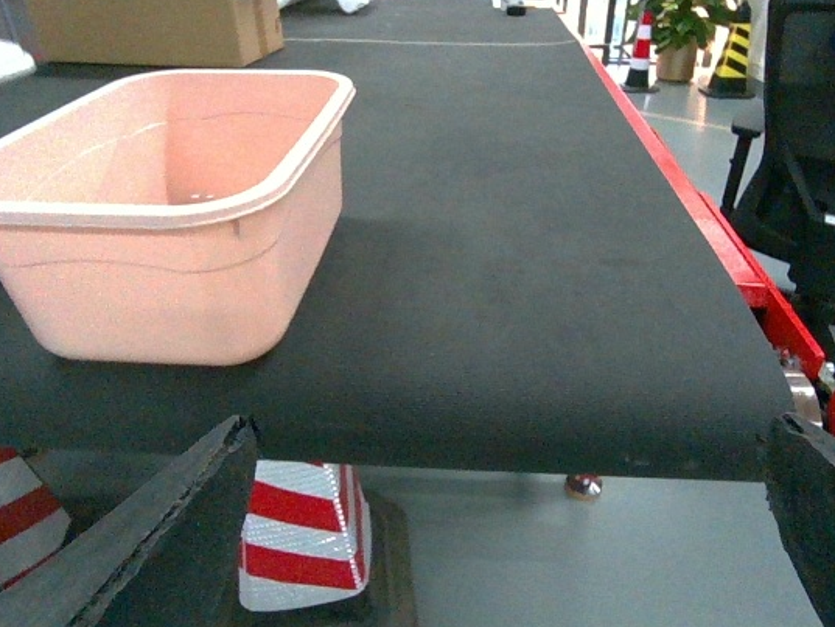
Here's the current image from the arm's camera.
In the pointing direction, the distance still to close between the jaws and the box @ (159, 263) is 0.27 m.
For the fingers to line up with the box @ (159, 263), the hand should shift 0.20 m left.
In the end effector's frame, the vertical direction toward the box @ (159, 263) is down.
